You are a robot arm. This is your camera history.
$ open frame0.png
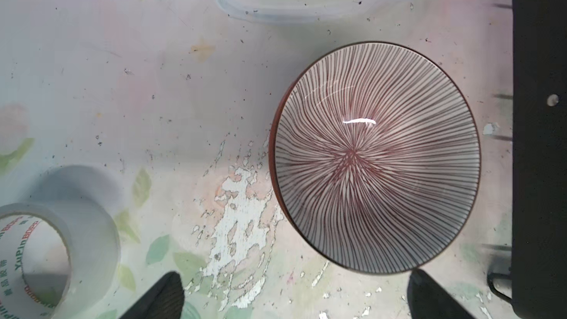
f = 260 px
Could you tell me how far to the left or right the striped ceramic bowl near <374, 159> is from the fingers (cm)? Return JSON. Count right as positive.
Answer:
{"right_cm": 5.9}
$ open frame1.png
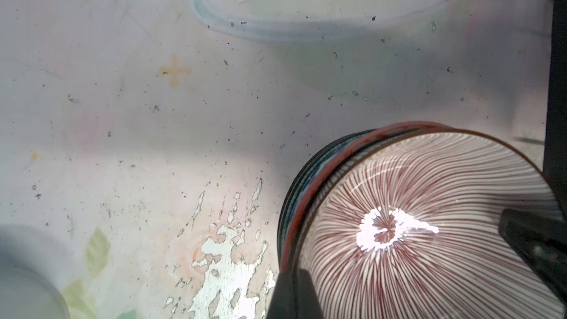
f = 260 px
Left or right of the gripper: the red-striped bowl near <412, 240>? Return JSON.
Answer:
{"value": "right"}
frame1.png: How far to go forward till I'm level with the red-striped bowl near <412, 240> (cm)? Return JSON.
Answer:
{"value_cm": 4.1}
